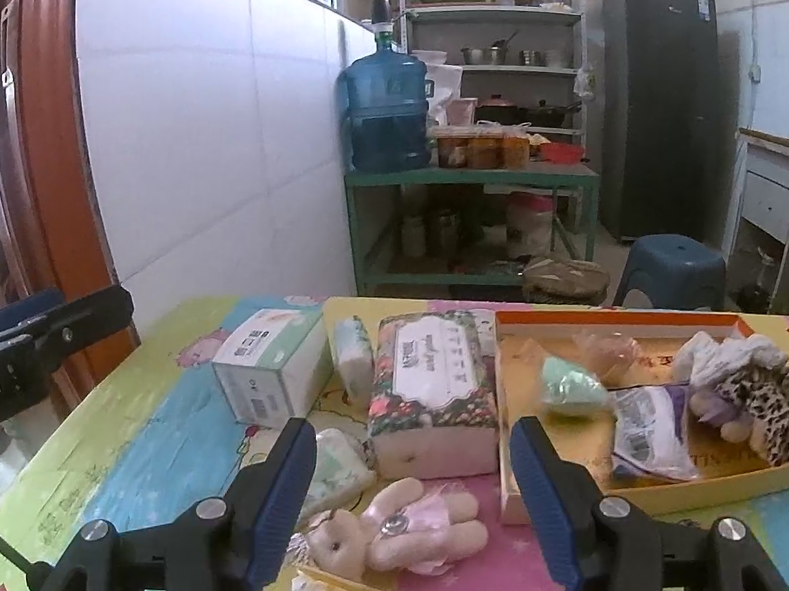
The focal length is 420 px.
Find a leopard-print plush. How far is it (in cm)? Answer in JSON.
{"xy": [772, 408], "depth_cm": 21.9}
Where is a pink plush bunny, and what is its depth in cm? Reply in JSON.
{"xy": [415, 524], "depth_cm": 21.2}
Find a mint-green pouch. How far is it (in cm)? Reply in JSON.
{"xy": [569, 387], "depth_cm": 29.1}
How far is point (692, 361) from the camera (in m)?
0.300
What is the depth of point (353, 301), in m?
0.533
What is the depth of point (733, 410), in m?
0.253
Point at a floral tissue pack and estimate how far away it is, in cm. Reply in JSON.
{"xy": [432, 390], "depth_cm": 27.6}
